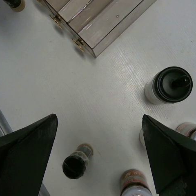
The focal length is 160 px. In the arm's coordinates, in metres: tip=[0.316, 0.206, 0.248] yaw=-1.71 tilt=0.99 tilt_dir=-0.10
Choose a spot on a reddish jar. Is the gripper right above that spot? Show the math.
Reddish jar: pixel (134, 184)
Spot straight below the gripper: (110, 117)
Error right in the picture ≈ 0.049 m
Error up in the picture ≈ -0.123 m
Picture right, in the arm's axes = (cos(yaw), sin(yaw)) = (cos(-1.71), sin(-1.71)) = (-0.139, -0.990)
Picture up, in the arm's axes = (-sin(yaw), cos(yaw)) = (0.990, -0.139)
Move = error right · picture right + error up · picture up = 0.049 · (-0.139, -0.990) + (-0.123) · (0.990, -0.139) = (-0.129, -0.031) m
Target = tip + move = (0.316, 0.206) + (-0.129, -0.031) = (0.187, 0.175) m
Distance to move = √((-0.129)² + (-0.031)²) = 0.133 m
Lined up (within 0.02 m)? 0.133 ≥ 0.02, so no
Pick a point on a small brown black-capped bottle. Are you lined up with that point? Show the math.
Small brown black-capped bottle: pixel (76, 163)
Spot straight below the gripper: (110, 117)
Error right in the picture ≈ -0.053 m
Error up in the picture ≈ -0.080 m
Picture right, in the arm's axes = (cos(yaw), sin(yaw)) = (cos(-1.71), sin(-1.71)) = (-0.139, -0.990)
Picture up, in the arm's axes = (-sin(yaw), cos(yaw)) = (0.990, -0.139)
Move = error right · picture right + error up · picture up = -0.053 · (-0.139, -0.990) + (-0.080) · (0.990, -0.139) = (-0.072, 0.064) m
Target = tip + move = (0.316, 0.206) + (-0.072, 0.064) = (0.244, 0.270) m
Distance to move = √((-0.072)² + 0.064²) = 0.096 m
Lined up (within 0.02 m)? 0.096 ≥ 0.02, so no
